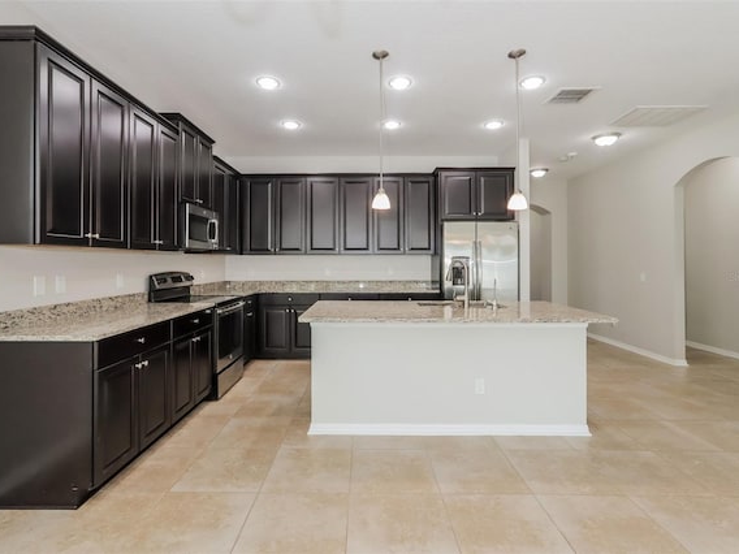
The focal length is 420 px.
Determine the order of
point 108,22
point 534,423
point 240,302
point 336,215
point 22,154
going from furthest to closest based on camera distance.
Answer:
point 336,215, point 240,302, point 534,423, point 108,22, point 22,154

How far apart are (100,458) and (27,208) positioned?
136cm

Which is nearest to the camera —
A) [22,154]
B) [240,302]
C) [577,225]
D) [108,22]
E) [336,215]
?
[22,154]

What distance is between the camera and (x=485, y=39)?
9.42ft

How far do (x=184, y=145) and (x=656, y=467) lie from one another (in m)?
4.27

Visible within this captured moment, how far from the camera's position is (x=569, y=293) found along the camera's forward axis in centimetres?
772

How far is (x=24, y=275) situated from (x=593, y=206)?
7.20 meters

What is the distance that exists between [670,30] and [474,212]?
9.06 ft

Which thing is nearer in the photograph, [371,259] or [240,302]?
[240,302]

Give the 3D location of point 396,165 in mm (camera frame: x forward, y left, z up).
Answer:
(5976, -370, 1562)

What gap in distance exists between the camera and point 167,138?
344 centimetres

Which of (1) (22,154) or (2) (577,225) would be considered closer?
(1) (22,154)

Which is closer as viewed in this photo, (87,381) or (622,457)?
(87,381)

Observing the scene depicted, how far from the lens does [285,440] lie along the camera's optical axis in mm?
3025

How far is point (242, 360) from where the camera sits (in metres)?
4.71

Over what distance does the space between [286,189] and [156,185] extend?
2435 mm

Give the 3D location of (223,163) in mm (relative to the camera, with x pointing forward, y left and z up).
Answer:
(4842, 1686, 1308)

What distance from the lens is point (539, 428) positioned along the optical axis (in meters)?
3.15

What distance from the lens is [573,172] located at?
23.1 feet

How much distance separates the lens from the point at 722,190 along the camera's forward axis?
19.0 ft

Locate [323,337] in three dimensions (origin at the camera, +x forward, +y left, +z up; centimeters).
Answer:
(317, 35, -45)

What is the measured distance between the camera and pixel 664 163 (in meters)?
5.33

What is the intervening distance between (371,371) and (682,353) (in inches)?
172
